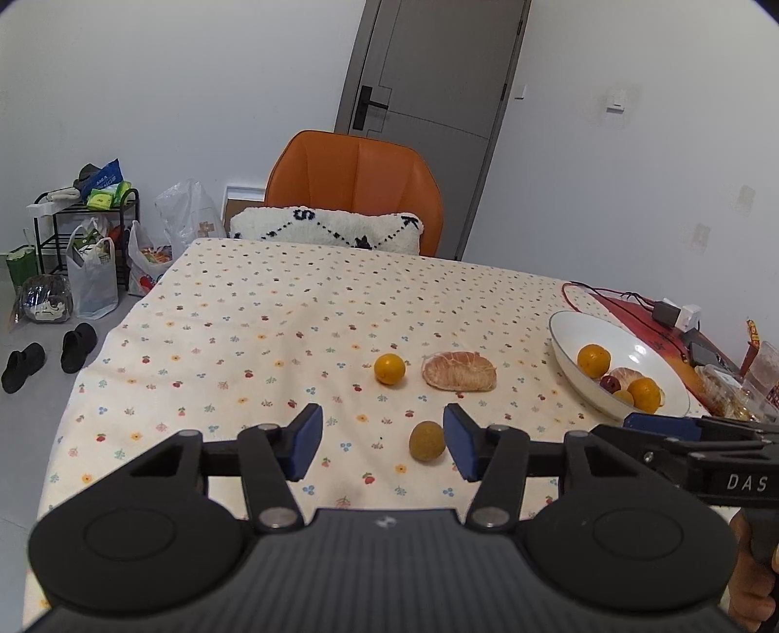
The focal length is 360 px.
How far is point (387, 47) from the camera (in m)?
1.406
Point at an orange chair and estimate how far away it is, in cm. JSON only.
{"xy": [355, 180], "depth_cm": 92.2}
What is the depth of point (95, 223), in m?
1.292
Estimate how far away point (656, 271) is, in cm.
90.5
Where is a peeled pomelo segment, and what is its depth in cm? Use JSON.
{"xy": [458, 372], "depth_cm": 30.5}
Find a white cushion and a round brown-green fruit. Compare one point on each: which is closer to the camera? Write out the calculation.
White cushion: pixel (326, 229), depth ≈ 79.1 cm
Round brown-green fruit: pixel (426, 440), depth ≈ 22.4 cm
Depths: 22.4 < 79.1
Closer to the camera: round brown-green fruit
